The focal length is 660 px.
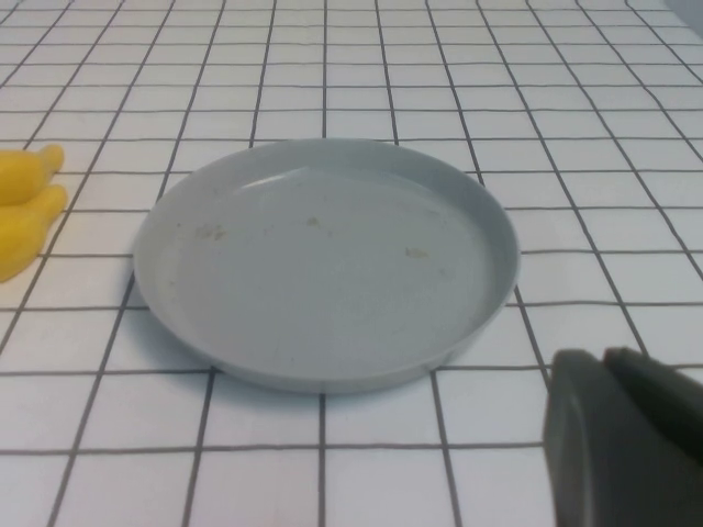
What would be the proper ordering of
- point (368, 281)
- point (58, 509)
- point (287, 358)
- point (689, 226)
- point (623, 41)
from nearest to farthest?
point (58, 509)
point (287, 358)
point (368, 281)
point (689, 226)
point (623, 41)

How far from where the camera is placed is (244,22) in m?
0.616

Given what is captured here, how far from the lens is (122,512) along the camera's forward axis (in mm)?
251

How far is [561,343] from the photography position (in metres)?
0.317

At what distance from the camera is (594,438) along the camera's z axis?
0.086m

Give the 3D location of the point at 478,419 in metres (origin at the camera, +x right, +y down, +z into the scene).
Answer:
(0.055, 0.060, 0.283)

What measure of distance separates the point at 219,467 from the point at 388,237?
0.163 metres

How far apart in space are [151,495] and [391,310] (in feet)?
0.454

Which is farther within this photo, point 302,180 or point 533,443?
point 302,180

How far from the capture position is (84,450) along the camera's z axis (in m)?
0.271

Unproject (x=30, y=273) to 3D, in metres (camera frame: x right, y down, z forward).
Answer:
(-0.167, -0.002, 0.352)

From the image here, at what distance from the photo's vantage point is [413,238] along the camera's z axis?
1.221 ft

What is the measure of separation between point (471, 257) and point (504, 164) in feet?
0.353

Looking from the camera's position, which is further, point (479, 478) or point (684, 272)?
point (684, 272)

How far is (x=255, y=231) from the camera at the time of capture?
1.237 feet

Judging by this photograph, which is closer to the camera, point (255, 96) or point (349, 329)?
point (349, 329)

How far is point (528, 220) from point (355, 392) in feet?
0.544

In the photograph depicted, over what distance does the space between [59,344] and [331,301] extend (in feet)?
0.425

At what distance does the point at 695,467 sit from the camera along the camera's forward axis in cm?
7.9

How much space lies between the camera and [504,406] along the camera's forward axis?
11.33 inches

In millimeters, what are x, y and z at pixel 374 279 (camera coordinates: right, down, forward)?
(13, 1, 346)

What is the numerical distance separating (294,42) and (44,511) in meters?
0.447

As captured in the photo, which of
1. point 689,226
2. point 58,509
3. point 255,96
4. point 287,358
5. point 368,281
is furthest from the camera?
point 255,96
